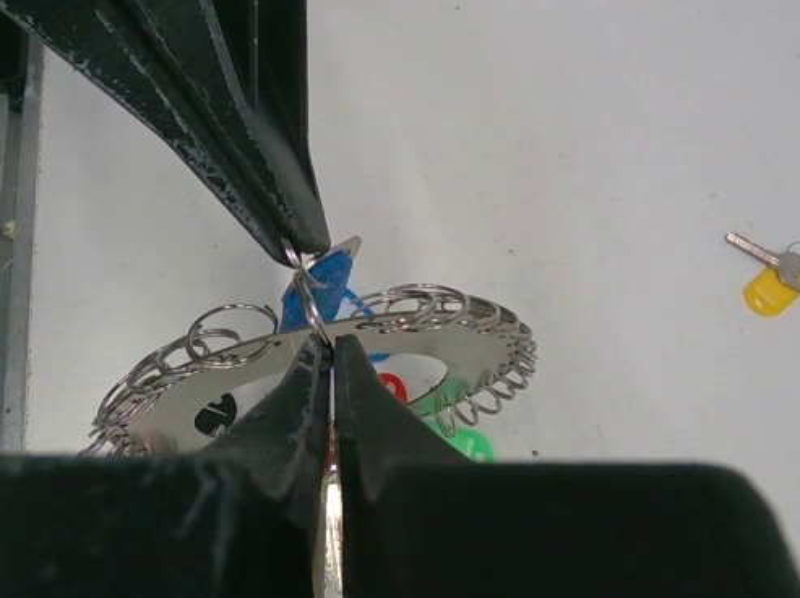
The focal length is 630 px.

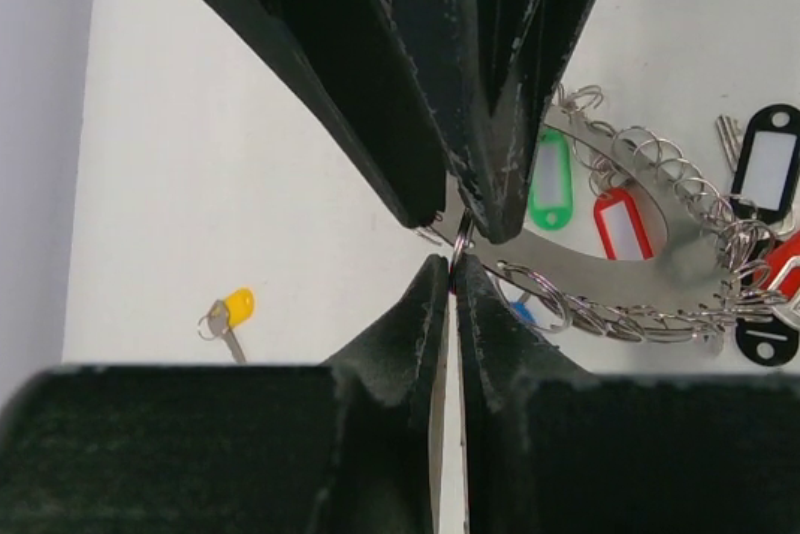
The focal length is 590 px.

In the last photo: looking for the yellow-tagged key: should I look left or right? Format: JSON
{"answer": "left"}

